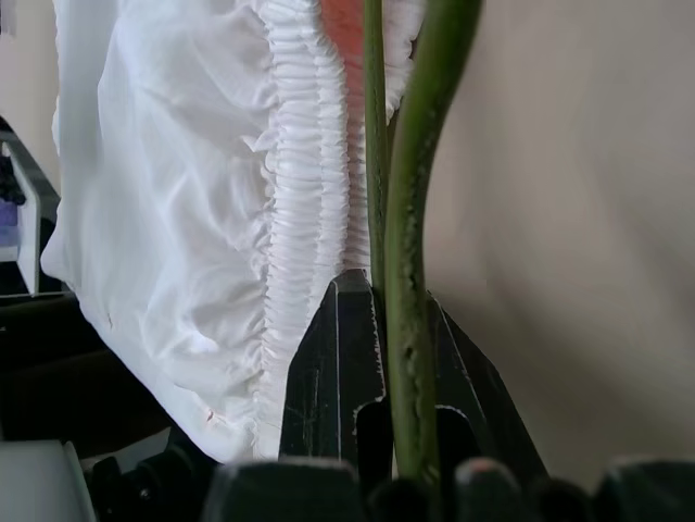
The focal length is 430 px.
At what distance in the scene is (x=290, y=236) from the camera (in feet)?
0.359

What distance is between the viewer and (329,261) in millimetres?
108

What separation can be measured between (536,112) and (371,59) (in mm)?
35

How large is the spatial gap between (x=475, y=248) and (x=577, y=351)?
1.18 inches

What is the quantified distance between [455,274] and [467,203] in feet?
0.056

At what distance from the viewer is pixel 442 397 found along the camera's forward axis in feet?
0.201

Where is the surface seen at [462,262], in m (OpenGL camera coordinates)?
(0.028, -0.001, -0.101)

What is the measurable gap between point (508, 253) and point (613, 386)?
32mm

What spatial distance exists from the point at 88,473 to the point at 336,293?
0.282m

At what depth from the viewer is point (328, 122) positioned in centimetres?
10.1

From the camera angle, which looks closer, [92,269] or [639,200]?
[639,200]

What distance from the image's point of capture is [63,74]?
9.83 inches

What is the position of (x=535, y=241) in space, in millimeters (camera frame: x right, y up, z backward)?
(40, 3, -90)

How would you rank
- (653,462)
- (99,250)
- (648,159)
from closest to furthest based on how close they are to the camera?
(653,462) → (648,159) → (99,250)

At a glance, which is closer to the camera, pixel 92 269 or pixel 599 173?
pixel 599 173

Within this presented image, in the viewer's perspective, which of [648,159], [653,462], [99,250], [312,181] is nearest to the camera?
[653,462]

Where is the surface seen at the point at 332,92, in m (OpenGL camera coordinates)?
(-0.002, 0.038, -0.099)

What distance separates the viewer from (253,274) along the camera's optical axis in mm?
121

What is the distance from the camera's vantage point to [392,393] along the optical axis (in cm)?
6.1

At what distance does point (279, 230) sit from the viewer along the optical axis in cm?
11.0

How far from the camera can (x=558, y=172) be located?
8.5cm

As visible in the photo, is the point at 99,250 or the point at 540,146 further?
the point at 99,250

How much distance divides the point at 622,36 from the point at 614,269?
4.2 cm
